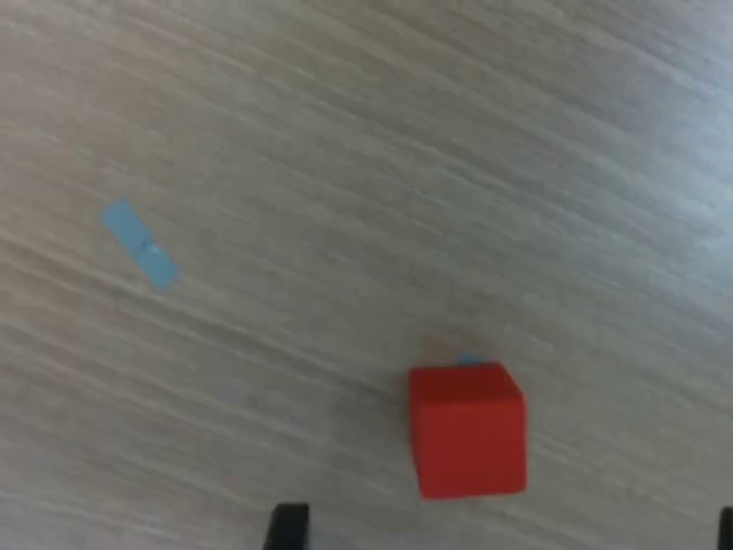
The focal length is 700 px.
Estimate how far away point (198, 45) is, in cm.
16.7
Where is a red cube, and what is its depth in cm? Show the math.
Position in the image: (466, 409)
Endpoints: (464, 367), (473, 495)
Span in the image = √((473 − 464)² + (495 − 367)²) = 128 px
Real span ≈ 3.2 cm
Depth = focal length × real span ÷ span in the image = 700 × 3.2 ÷ 128 = 17.5 cm
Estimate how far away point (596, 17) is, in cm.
17.1
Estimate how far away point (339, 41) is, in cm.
16.9
